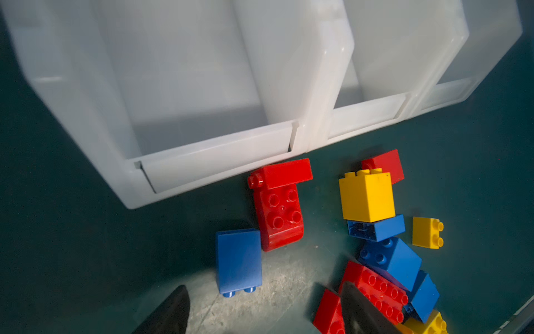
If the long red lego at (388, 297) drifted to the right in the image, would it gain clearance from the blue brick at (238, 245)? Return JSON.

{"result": "yes"}

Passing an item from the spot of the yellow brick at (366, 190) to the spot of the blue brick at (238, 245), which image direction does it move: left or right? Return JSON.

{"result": "left"}

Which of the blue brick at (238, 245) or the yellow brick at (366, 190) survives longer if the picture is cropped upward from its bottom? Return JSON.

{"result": "the yellow brick"}

